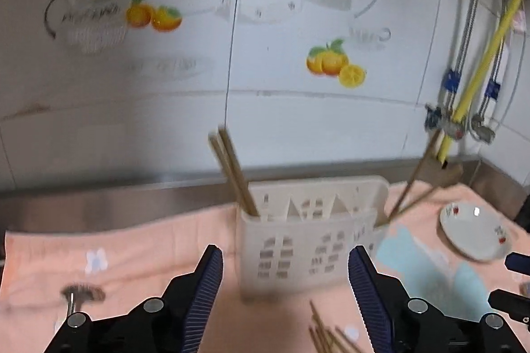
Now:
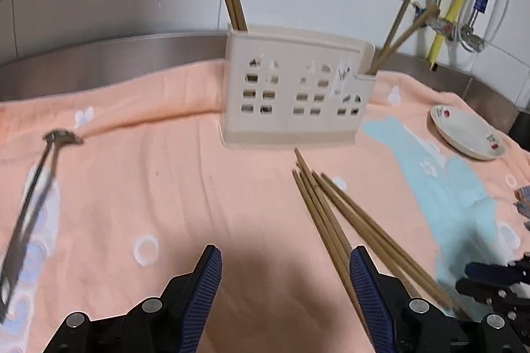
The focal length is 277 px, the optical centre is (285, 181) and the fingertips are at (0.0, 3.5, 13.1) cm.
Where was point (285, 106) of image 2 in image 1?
[300, 270]
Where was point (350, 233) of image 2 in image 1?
out of view
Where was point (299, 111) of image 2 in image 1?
[314, 271]
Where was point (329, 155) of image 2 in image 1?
[342, 299]
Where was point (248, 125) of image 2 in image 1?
[265, 286]
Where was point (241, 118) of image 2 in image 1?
[258, 283]
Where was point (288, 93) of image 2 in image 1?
[303, 260]
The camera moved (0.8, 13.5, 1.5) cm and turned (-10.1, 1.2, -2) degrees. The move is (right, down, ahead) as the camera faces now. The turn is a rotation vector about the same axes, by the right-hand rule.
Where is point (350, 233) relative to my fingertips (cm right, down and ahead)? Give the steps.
In image 1: out of view, so can't triangulate
Depth ≈ 26.5 cm
Right of the camera ≈ 6.4 cm
Down from the camera ≈ 5.2 cm
From the fingertips = (right, down, depth) − fingertips = (6.4, 5.2, 26.5) − (0.0, 3.5, 13.1) = (6.4, 1.7, 13.4) cm
Between the fingers? no
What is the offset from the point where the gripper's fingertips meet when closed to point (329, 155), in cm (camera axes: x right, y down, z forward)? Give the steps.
In image 1: (342, 299)
Lens distortion: too large to triangulate
Depth ≈ 35.9 cm
Right of the camera = (x − centre x) × depth ÷ focal length = (329 − 285) × 35.9 ÷ 277 = 5.7 cm
Down from the camera = (y − centre y) × depth ÷ focal length = (155 − 181) × 35.9 ÷ 277 = -3.4 cm
From the fingertips = (right, down, depth) − fingertips = (5.7, -3.4, 35.9) − (0.0, 3.5, 13.1) = (5.7, -6.9, 22.8) cm
Between the fingers? no
